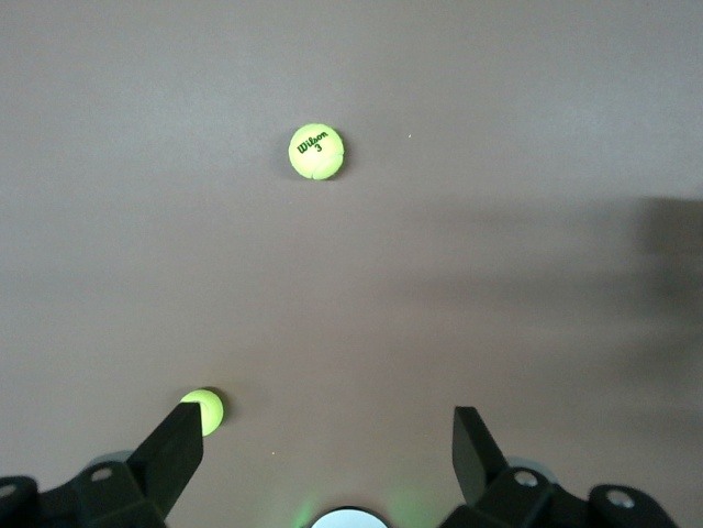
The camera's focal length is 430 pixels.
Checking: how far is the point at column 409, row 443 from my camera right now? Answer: about 67.8 cm
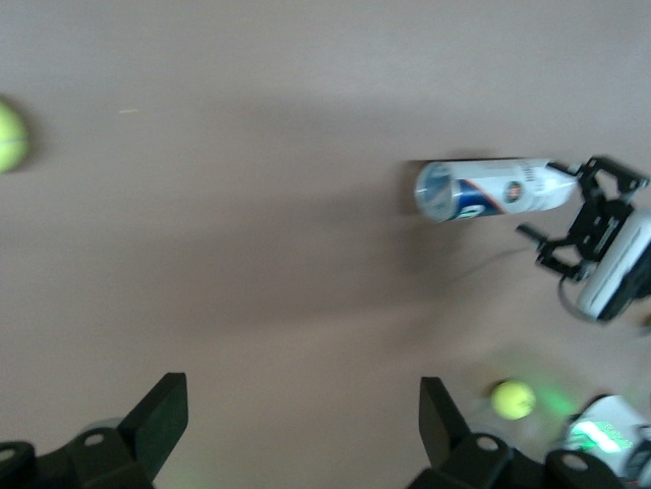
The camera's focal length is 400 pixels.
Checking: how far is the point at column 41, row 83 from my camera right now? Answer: about 34.4 cm
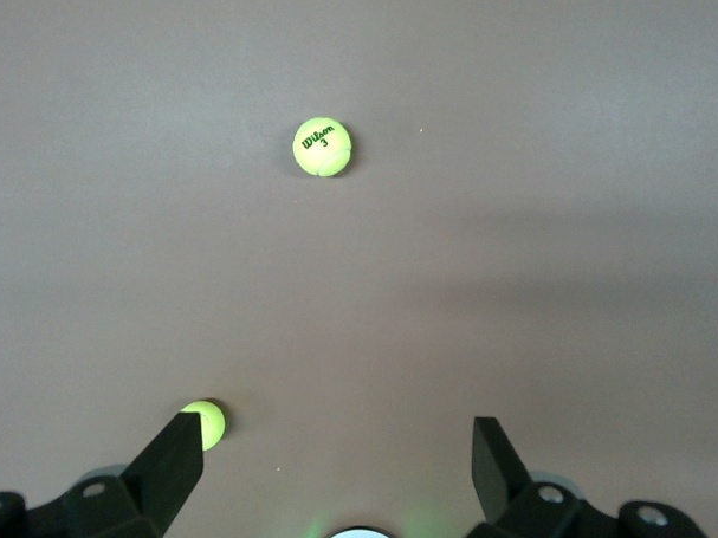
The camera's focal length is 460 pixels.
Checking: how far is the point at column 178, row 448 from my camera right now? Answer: about 13.3 cm
